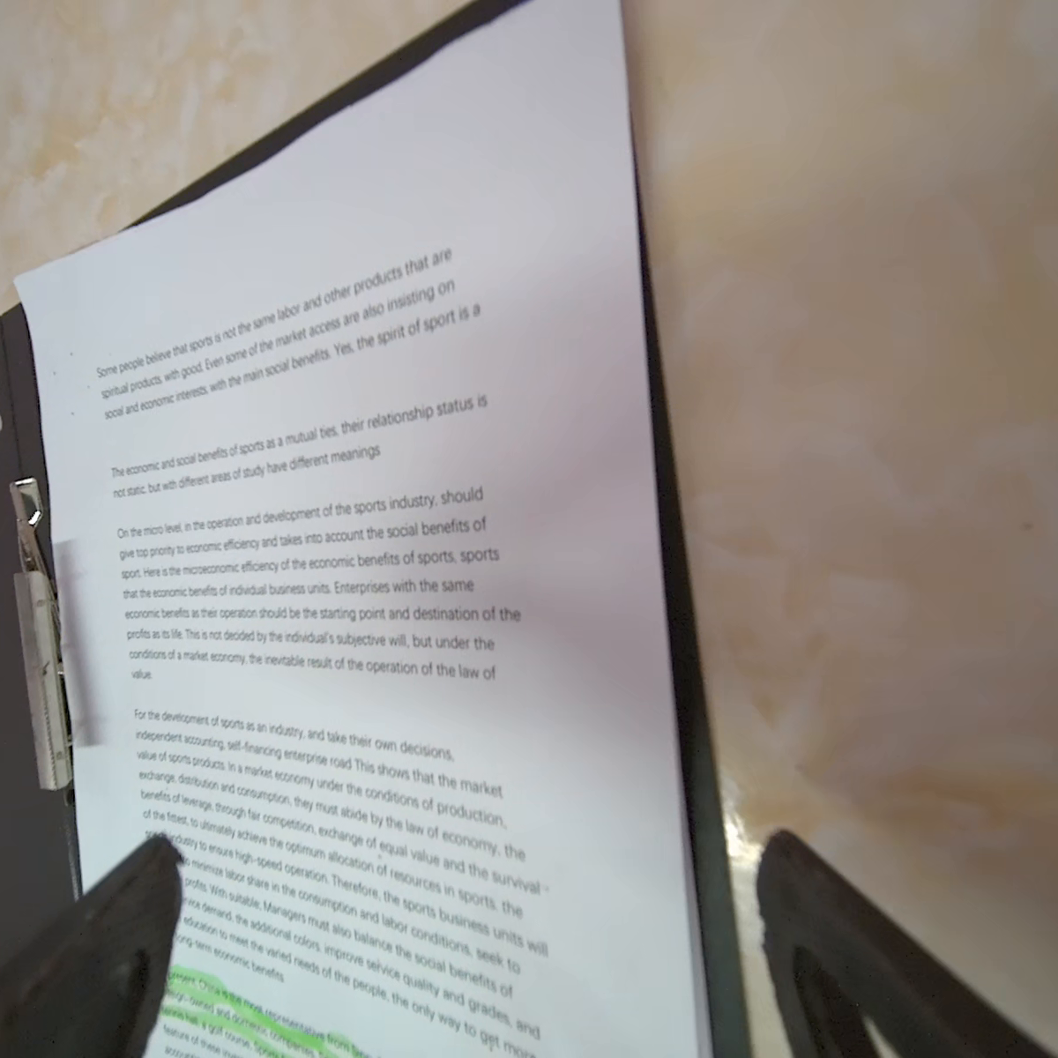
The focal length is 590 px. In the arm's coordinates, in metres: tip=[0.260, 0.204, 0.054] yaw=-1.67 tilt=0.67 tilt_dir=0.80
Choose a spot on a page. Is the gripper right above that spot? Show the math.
Page: pixel (343, 365)
Spot straight below the gripper: (555, 767)
Offset right in the image ≈ -0.057 m
Offset up in the image ≈ 0.086 m
Image right, in the arm's axes = (cos(yaw), sin(yaw)) = (cos(-1.67), sin(-1.67)) = (-0.099, -0.995)
Image up, in the arm's axes = (-sin(yaw), cos(yaw)) = (0.995, -0.099)
Move = offset right × image right + offset up × image up = -0.057 × (-0.099, -0.995) + 0.086 × (0.995, -0.099) = (0.091, 0.048) m
Target = tip + move = (0.260, 0.204) + (0.091, 0.048) = (0.351, 0.252) m
Length of the move = √(0.091² + 0.048²) = 0.103 m
Lined up (within 0.02 m)? 0.103 ≥ 0.02, so no
